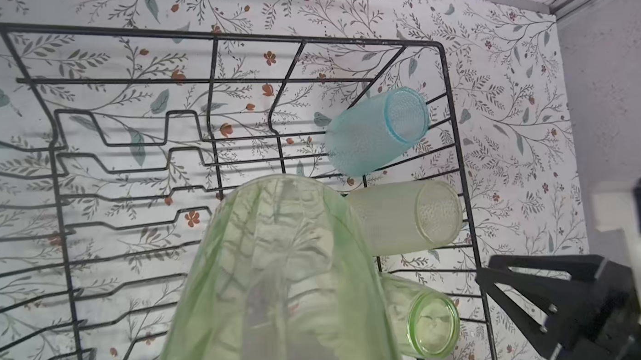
* **the frosted tumbler seen at column 377, row 130 aperture needed (cm):** 6.5
* **the frosted tumbler seen at column 377, row 130 distance from the rack seen at column 87, row 170 (cm):** 29.2
* **the frosted tumbler seen at column 377, row 130 distance from lens (cm):** 30.1
